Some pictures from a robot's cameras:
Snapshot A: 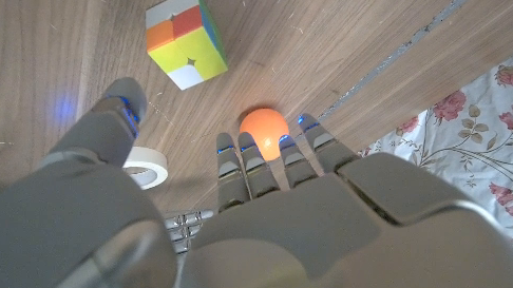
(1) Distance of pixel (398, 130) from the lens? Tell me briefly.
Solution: It's about 56.9 cm away.
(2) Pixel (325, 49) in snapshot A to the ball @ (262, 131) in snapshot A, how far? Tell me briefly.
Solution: Roughly 12.8 cm.
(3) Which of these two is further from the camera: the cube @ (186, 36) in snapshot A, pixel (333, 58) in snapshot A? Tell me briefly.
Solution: It would be pixel (333, 58) in snapshot A.
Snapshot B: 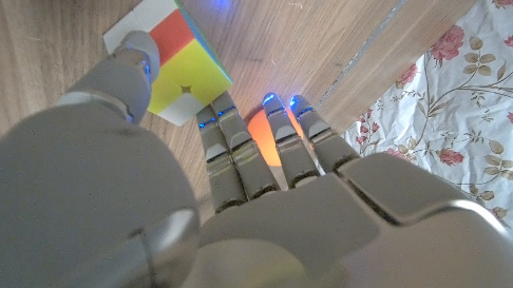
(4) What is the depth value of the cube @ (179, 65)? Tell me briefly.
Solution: About 12.9 cm.
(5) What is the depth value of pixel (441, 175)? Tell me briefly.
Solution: The depth is 50.4 cm.
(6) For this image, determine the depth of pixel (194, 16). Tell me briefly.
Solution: It's 16.5 cm away.
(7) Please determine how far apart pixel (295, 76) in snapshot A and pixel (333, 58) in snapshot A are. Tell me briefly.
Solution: Straight line: 5.4 cm.
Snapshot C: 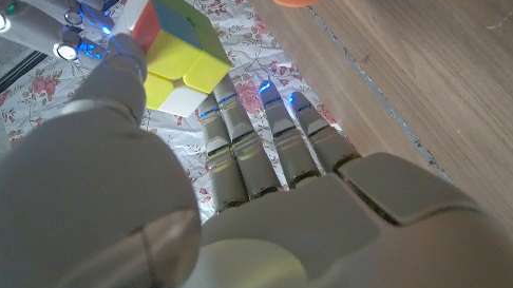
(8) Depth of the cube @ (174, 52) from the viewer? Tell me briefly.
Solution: Somewhere near 12.5 cm.
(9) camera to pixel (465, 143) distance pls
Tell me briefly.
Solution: Pixel (465, 143) sits about 20.9 cm away.
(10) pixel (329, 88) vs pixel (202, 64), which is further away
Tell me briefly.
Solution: Pixel (329, 88) is deeper.
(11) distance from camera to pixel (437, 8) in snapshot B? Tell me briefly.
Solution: About 35.2 cm from the camera.
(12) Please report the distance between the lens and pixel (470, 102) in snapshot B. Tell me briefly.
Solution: It's 43.8 cm away.
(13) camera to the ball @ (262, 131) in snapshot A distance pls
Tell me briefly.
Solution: Close to 32.8 cm.
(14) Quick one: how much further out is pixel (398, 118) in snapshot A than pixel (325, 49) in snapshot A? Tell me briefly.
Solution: That's about 22.9 cm.
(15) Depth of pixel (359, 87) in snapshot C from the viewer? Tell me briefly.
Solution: About 33.3 cm.
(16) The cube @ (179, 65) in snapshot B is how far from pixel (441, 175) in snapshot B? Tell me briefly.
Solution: Best guess: 58.9 cm.
